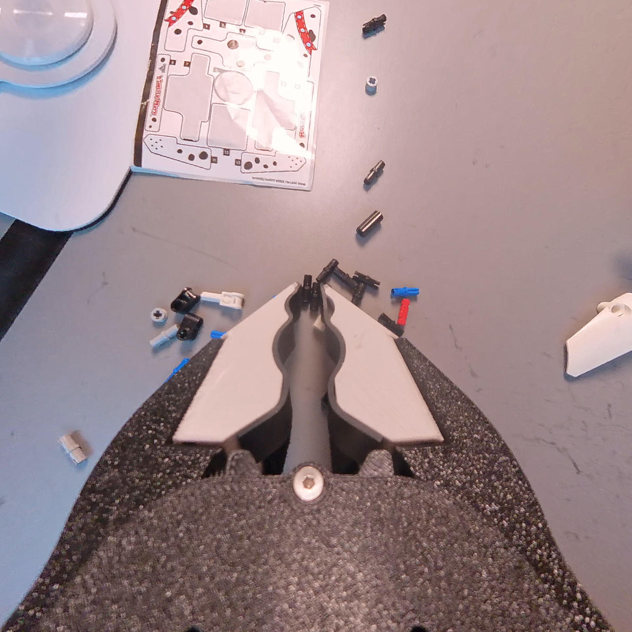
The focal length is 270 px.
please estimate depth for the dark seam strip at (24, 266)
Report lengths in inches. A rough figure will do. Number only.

6

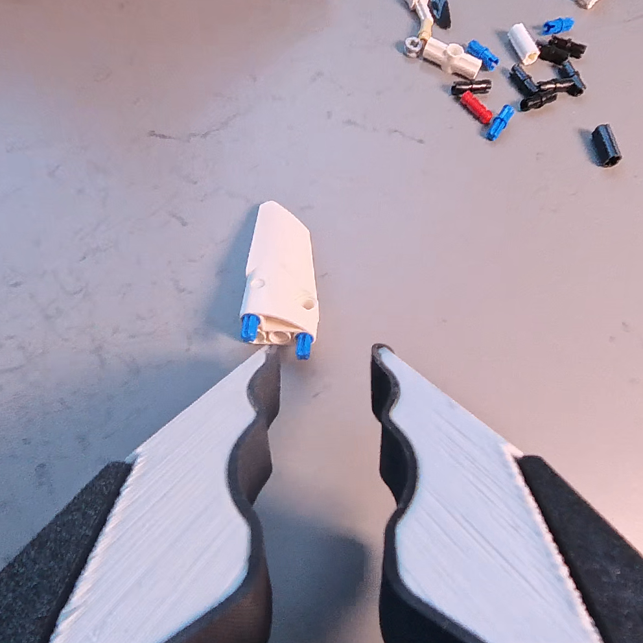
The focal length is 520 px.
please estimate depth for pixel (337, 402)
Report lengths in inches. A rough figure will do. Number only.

7

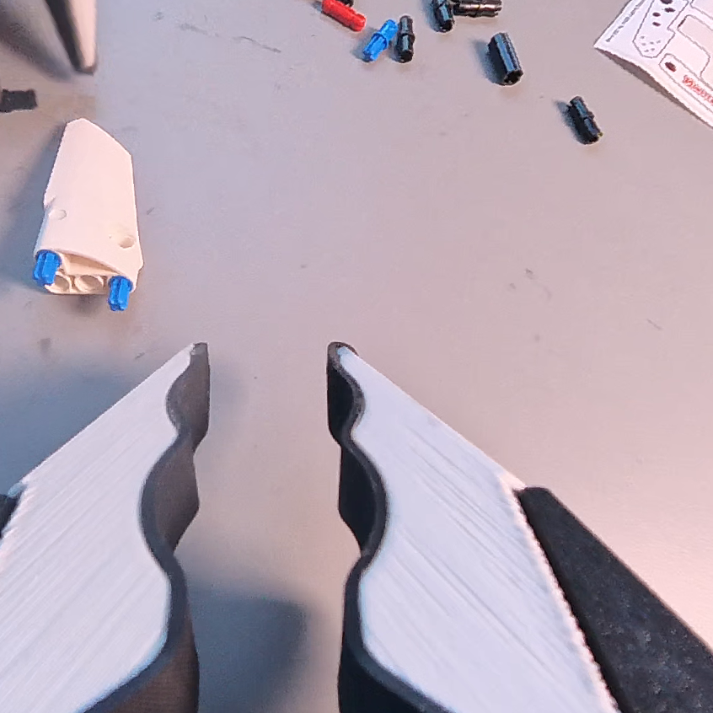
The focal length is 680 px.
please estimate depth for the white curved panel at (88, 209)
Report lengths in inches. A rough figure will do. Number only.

7

